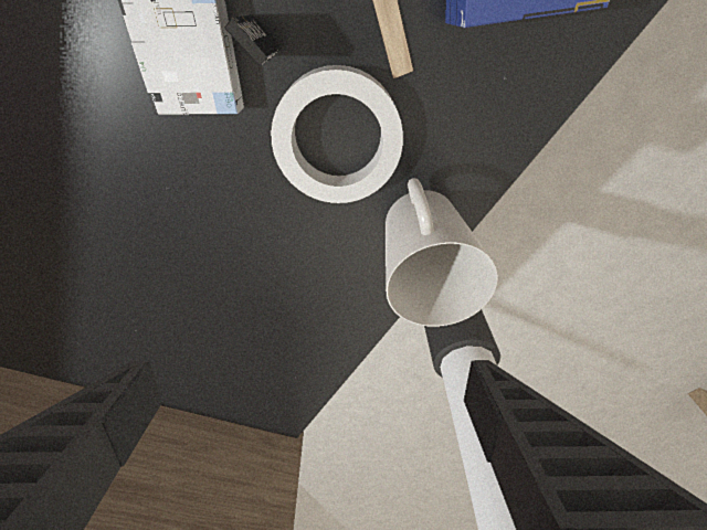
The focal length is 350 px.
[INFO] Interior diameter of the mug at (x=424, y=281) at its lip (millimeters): 85 millimetres
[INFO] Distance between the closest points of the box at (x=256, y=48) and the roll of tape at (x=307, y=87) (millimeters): 23 millimetres
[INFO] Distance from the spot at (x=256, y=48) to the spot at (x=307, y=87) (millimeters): 52 millimetres
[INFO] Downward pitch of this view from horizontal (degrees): 53°
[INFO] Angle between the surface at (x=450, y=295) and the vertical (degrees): 4°
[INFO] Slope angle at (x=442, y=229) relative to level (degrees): 86°
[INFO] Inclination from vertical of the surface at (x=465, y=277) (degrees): 4°
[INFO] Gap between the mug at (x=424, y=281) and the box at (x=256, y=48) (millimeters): 134 millimetres
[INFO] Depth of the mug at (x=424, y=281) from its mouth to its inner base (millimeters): 102 millimetres
